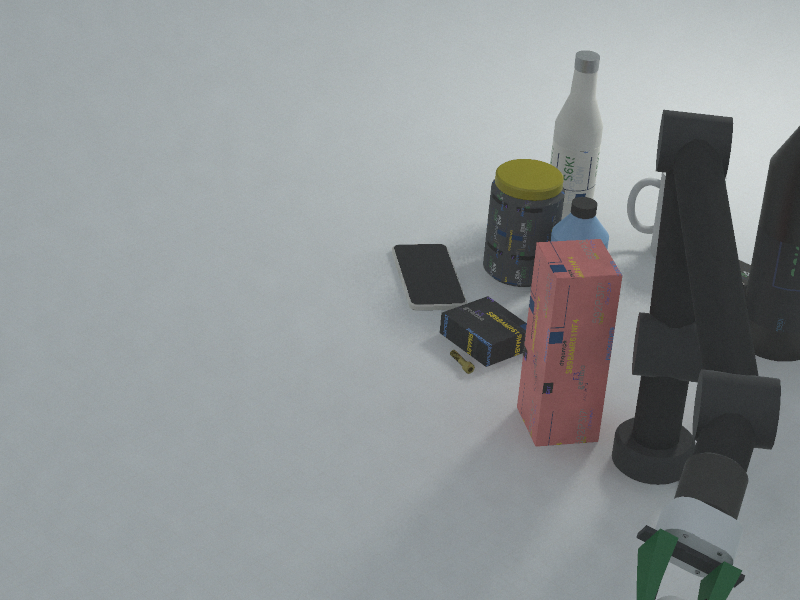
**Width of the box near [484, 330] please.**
I'd say 0.09 meters.

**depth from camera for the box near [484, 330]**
I'd say 2.49 meters.

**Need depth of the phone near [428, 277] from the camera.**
The depth is 2.62 meters.

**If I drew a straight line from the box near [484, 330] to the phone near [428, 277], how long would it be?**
I get 0.16 meters.

